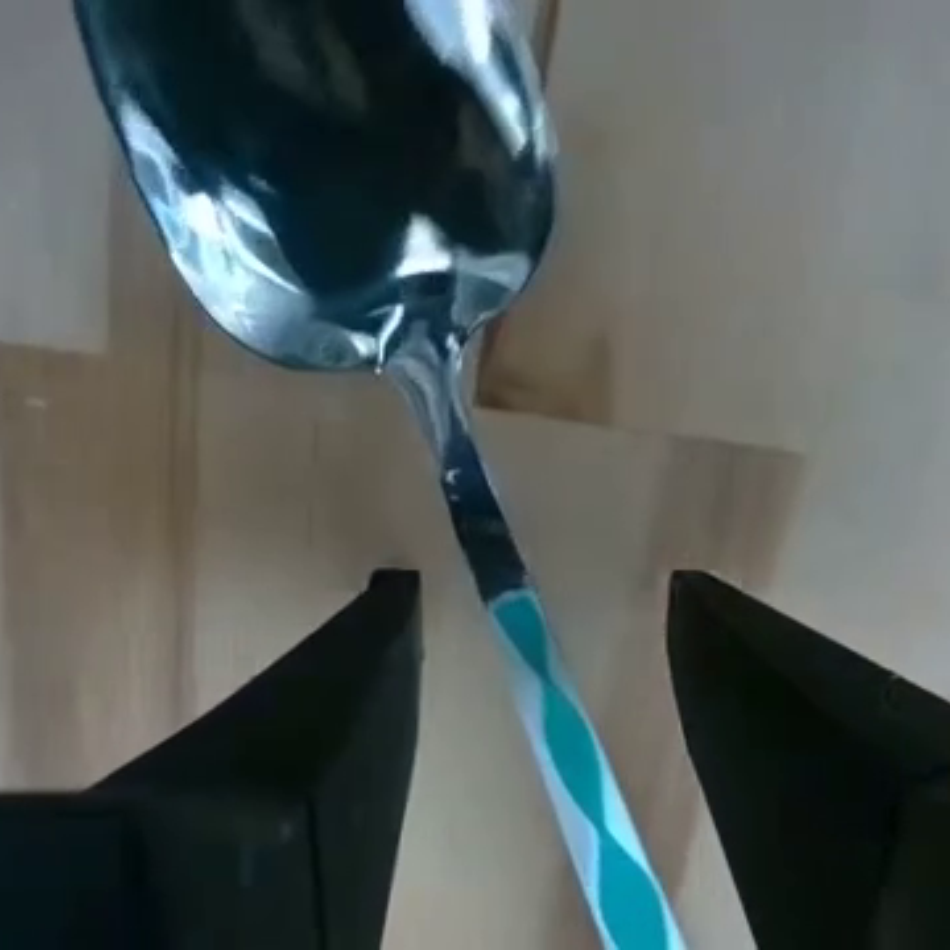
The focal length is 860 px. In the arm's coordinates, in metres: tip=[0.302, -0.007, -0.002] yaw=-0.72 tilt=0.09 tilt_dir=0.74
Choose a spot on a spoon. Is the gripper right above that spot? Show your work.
Spoon: at (333, 130)
Spot straight below the gripper: (559, 593)
Gap right in the image ~ -0.026 m
Gap up in the image ~ 0.057 m
Image right, in the arm's axes = (cos(yaw), sin(yaw)) = (cos(-0.72), sin(-0.72)) = (0.752, -0.659)
Image up, in the arm's axes = (-sin(yaw), cos(yaw)) = (0.659, 0.752)
Move = gap right * image right + gap up * image up = -0.026 * (0.752, -0.659) + 0.057 * (0.659, 0.752) = (0.018, 0.060) m
New position = tip + move = (0.302, -0.007) + (0.018, 0.060) = (0.320, 0.053) m
Length of the move = sqrt(0.018**2 + 0.060**2) = 0.063 m
Lined up (within 0.02 m)? 0.063 >= 0.02, so no
